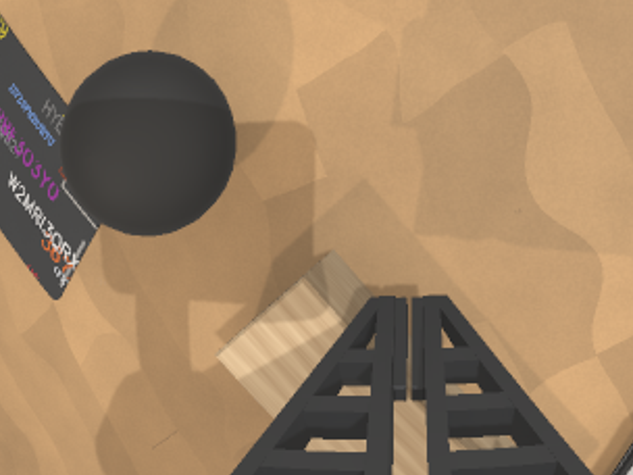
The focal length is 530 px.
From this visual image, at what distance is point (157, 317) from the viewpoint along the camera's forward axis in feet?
0.486

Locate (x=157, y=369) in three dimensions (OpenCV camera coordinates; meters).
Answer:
(-0.049, 0.039, 0.153)

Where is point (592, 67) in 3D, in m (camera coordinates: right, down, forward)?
(0.058, -0.036, 0.098)

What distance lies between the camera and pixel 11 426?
190 millimetres

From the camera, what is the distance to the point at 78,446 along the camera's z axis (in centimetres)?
17.7

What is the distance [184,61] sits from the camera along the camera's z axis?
0.105m

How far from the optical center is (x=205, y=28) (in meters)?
0.124

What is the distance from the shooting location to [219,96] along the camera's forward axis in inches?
4.21

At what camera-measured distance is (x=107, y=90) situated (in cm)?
9.4

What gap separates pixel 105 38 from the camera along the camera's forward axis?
0.440 ft

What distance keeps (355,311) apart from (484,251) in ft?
0.105

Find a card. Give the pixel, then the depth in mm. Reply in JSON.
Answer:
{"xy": [15, 153], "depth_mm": 153}

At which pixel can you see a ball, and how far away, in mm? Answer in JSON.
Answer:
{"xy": [148, 142], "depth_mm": 94}
